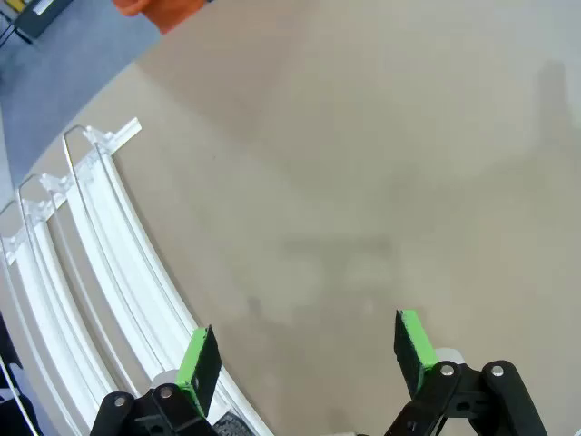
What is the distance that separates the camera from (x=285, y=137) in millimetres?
261

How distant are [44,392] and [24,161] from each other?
59.22 inches

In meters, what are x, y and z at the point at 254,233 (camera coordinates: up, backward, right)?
(0.001, -0.255, -0.034)

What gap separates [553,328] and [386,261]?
0.165 metres

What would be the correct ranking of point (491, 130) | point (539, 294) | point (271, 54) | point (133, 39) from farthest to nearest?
point (133, 39) → point (271, 54) → point (491, 130) → point (539, 294)

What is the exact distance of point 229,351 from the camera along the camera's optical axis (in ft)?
0.808

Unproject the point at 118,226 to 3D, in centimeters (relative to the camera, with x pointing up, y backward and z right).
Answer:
(0.8, -27.0, -16.4)

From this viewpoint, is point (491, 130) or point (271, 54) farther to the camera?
point (271, 54)

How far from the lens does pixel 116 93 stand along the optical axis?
0.294 m

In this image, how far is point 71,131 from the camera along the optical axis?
0.977ft

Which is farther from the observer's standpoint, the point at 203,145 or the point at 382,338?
the point at 203,145

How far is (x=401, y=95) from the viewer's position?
0.827ft

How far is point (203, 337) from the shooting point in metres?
0.121

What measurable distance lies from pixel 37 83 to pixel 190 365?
2007 millimetres

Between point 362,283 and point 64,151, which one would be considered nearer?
point 362,283

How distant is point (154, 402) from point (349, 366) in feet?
0.578

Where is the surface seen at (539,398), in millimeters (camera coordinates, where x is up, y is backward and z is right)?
(-142, -205, 211)

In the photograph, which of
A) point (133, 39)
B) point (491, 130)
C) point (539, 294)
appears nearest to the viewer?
point (539, 294)

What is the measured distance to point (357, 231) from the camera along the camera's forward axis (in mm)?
244

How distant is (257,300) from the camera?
24.8 cm

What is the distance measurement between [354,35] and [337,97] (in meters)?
0.073

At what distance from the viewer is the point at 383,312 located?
23.5cm

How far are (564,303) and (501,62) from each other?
0.756ft
